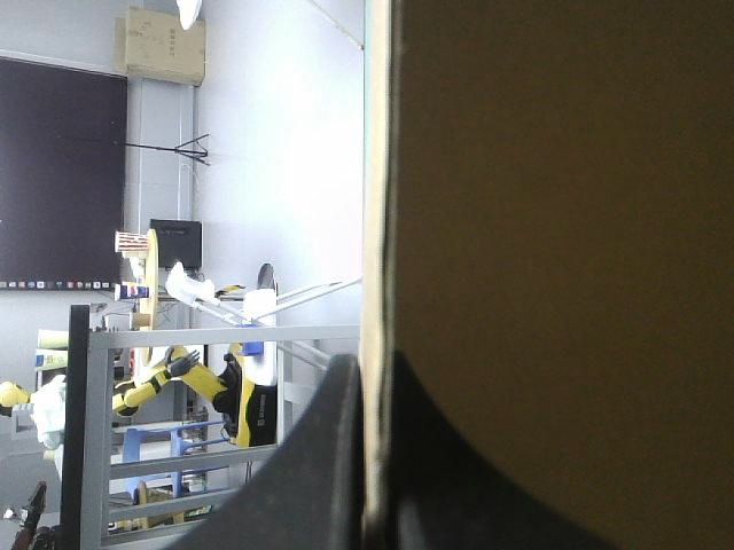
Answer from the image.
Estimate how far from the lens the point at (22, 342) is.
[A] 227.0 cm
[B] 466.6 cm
[B] 466.6 cm
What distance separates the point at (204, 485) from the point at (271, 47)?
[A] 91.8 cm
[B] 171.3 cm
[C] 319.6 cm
[C] 319.6 cm
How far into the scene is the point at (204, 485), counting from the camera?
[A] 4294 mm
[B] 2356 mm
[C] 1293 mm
[A] 4294 mm
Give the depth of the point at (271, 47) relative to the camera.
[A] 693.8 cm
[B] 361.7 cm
[B] 361.7 cm
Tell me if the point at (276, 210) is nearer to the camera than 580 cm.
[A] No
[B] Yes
[B] Yes
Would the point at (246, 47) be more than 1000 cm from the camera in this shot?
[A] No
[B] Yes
[A] No
